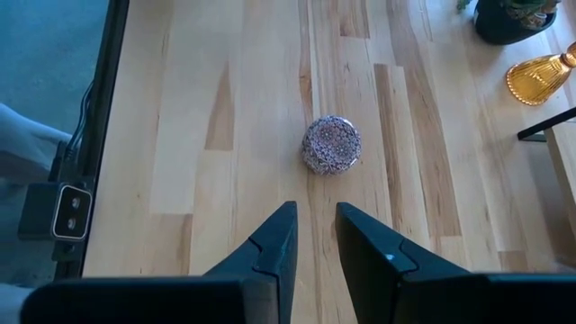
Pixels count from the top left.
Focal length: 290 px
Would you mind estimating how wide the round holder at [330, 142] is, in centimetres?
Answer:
6.2 cm
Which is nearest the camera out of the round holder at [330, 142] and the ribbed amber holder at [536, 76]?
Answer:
the round holder
